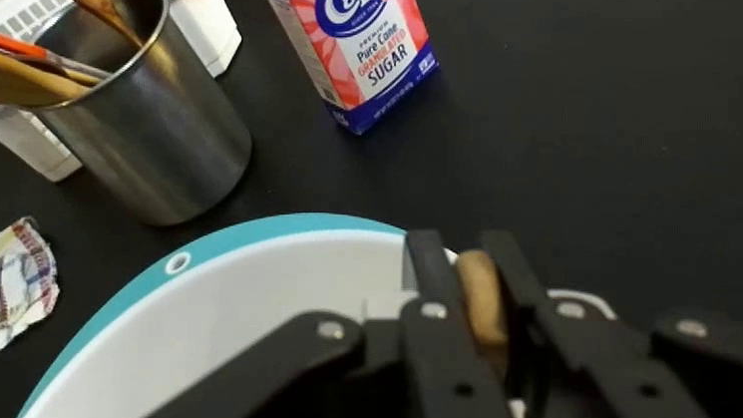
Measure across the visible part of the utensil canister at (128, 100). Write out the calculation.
Actual span ≈ 20.4 cm
Opposite edges: (71, 6), (197, 214)
Span in the image = sqrt((197 - 71)^2 + (214 - 6)^2) = 243 px
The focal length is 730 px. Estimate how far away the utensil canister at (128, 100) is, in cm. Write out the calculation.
Depth = focal length * actual span / span in the image = 730 * 20.4 / 243 = 61.3 cm
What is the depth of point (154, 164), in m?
0.58
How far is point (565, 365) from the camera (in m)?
0.11
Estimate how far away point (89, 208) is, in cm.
70.8
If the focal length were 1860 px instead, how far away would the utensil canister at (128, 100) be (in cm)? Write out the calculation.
Depth = focal length * actual span / span in the image = 1860 * 20.4 / 243 = 156.1 cm
